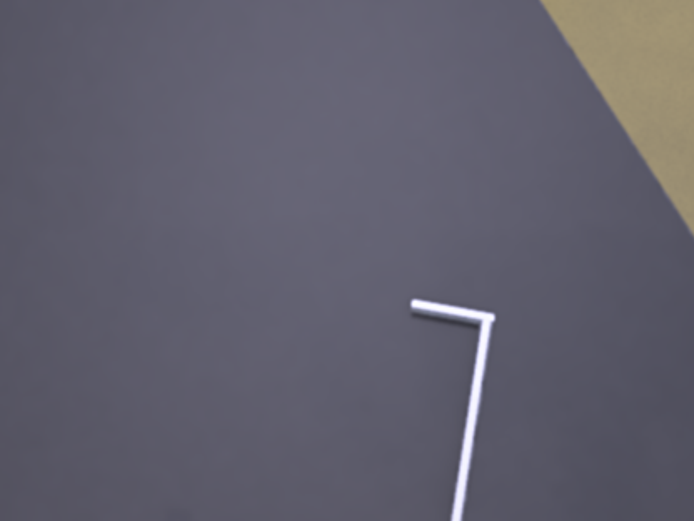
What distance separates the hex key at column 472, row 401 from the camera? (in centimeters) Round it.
27
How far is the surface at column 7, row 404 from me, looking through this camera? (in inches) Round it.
11
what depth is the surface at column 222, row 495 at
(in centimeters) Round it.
26
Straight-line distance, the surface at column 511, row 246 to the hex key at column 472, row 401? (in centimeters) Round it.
5
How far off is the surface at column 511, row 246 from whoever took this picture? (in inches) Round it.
12
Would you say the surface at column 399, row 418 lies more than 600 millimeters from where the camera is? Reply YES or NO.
NO
